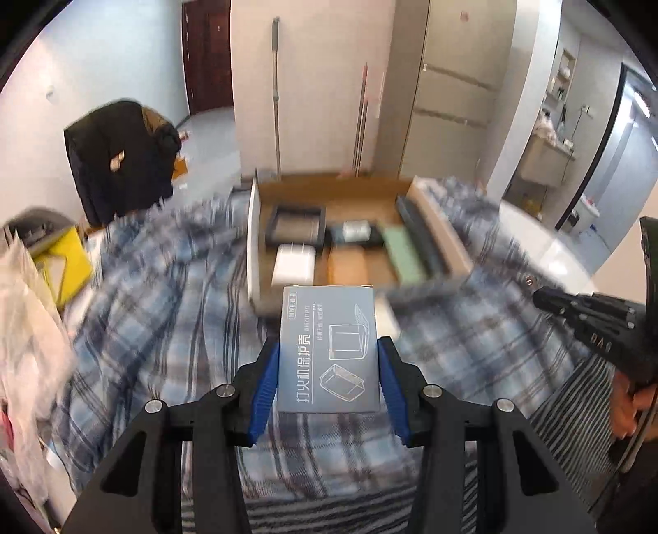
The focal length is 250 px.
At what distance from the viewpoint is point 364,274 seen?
10.41 inches

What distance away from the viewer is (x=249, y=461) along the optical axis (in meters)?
0.16

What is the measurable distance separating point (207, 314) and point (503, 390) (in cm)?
31.6

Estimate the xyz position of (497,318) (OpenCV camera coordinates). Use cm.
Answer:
(20.9, 5.2, 26.0)

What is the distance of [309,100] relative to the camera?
1.26 m

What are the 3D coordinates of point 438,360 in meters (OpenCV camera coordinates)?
(0.110, 0.083, 0.227)

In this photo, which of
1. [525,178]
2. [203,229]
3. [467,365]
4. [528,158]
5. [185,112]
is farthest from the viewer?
[185,112]

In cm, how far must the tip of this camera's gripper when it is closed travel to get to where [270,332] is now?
11.3

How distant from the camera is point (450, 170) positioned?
50.76 inches

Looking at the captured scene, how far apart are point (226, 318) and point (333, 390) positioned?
0.17 metres

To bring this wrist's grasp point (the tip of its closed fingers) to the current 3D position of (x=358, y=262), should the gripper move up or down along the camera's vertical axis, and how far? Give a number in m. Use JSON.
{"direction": "up", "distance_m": 0.051}

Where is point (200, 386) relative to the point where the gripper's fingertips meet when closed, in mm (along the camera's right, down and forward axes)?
(-117, 65, 64)

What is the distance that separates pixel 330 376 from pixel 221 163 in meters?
2.27

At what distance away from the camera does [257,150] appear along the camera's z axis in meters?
1.48

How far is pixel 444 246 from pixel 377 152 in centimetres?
150.3

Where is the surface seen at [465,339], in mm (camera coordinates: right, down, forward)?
(150, 69, 242)

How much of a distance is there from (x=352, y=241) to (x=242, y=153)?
1548 mm

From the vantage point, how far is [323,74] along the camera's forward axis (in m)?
1.13

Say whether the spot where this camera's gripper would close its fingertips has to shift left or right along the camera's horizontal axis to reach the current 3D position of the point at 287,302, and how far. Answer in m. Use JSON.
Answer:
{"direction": "left", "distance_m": 0.019}

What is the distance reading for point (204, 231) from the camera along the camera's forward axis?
0.988 ft

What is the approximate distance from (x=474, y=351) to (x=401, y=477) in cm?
15.4

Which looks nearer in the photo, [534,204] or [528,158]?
[528,158]

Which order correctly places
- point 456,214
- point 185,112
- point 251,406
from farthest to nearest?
point 185,112 > point 456,214 > point 251,406

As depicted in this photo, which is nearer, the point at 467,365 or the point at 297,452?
the point at 297,452

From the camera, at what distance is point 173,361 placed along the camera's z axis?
0.20 m

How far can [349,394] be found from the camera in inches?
3.99

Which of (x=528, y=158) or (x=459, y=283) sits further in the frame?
(x=528, y=158)
